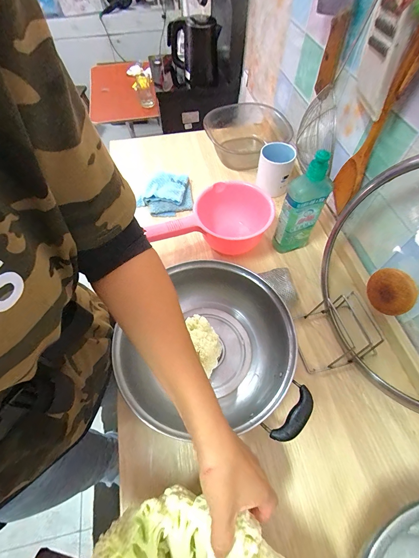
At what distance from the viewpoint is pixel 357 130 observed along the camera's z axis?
0.477 meters

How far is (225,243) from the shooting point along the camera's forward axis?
0.555 meters

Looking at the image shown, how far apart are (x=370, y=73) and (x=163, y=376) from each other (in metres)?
0.518

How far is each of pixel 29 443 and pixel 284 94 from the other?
2.883 ft

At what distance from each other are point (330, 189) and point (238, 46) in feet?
2.594

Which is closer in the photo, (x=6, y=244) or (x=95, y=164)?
(x=6, y=244)

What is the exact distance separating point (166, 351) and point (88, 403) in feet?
0.552

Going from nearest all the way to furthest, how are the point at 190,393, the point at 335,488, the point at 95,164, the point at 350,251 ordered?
the point at 95,164, the point at 190,393, the point at 335,488, the point at 350,251

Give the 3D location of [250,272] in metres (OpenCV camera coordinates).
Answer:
(0.071, -0.012, 0.449)

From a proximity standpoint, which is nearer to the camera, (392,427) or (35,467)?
(35,467)

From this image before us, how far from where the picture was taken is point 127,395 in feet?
1.157

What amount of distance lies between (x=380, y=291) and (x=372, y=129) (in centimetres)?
28.5

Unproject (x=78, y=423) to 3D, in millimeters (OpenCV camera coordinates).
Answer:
(-165, 182, 325)

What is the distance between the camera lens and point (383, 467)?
37.6 cm

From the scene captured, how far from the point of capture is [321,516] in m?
0.347

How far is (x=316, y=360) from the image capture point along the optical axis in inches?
17.68

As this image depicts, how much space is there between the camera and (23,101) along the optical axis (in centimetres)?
14.7

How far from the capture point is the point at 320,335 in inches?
18.55

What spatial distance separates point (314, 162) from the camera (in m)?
0.416

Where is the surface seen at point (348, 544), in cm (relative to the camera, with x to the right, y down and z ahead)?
(17.9, 34.1, 33.1)

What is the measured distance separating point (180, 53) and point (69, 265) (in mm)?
1151

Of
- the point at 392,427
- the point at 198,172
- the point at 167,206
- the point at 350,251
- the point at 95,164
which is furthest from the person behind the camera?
the point at 198,172

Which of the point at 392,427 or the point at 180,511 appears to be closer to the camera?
the point at 180,511
